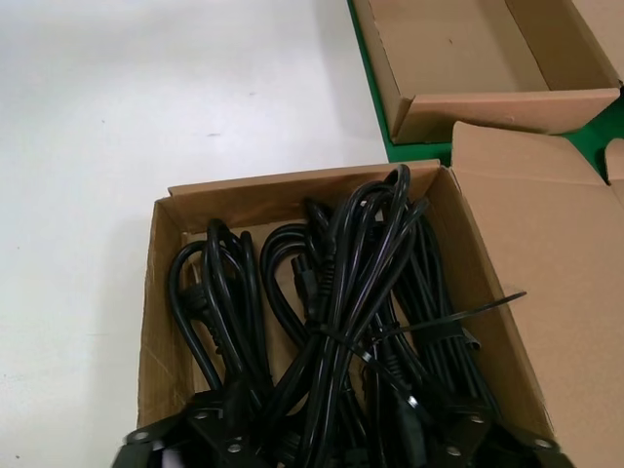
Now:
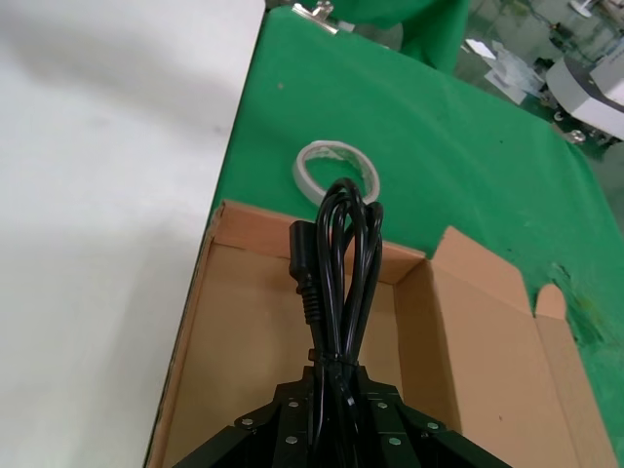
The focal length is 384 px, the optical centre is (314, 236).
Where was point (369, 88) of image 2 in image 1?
out of view
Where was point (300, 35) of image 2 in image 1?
out of view
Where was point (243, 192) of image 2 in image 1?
out of view
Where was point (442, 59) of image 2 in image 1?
out of view
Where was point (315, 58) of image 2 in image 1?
out of view
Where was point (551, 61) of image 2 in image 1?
out of view
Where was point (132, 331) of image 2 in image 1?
[325, 25]
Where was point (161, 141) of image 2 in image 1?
out of view
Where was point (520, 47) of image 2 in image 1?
out of view
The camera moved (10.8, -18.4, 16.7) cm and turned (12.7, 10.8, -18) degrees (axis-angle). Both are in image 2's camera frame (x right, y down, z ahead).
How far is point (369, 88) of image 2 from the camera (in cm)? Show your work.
Same point in image 1: out of view, so can't triangulate
Depth ≈ 52.8 cm
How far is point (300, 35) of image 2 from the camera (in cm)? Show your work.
Same point in image 1: out of view, so can't triangulate
Depth ≈ 53.3 cm
